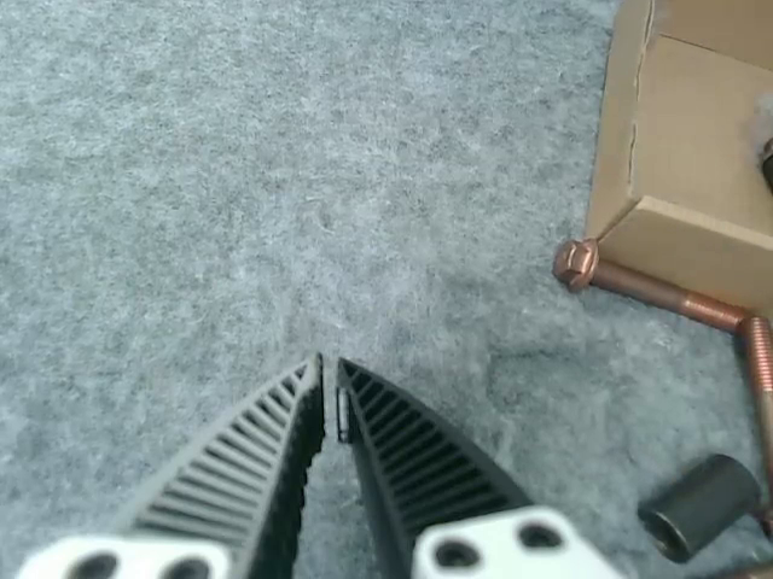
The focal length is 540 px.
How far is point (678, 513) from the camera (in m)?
0.160
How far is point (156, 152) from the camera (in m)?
0.202
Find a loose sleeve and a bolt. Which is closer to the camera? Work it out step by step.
Loose sleeve: at (699, 518), depth: about 15.9 cm
Bolt: at (652, 290), depth: about 20.1 cm
Compare the depths: 15.9 < 20.1
Answer: loose sleeve
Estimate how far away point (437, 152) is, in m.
0.224
